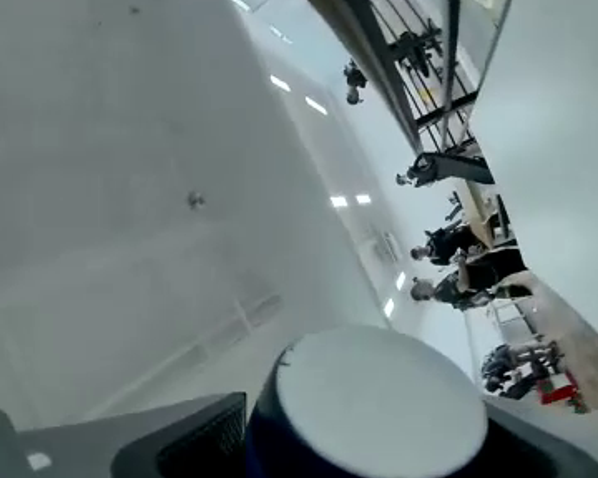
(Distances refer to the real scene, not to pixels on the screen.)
[request] How far is the spot at <132, 263> to the spot at <558, 228>?
[reply] 2.82m
[request] How much distance separates the camera from the spot at <216, 191>?
[reply] 3.35m
[request] Which of these two is further from the camera: the spot at <168, 296>, the spot at <567, 140>?
[reply] the spot at <168, 296>
[request] The spot at <132, 263> is how far from the camera?
[reply] 2.22m
[request] I want to know how far the spot at <175, 168> is from the camera.
[reply] 3.11m
[request] Checking: how far is the spot at <558, 228> from my camera right now?
[reply] 0.36m
[request] depth of the spot at <547, 115>
[reply] 0.27m
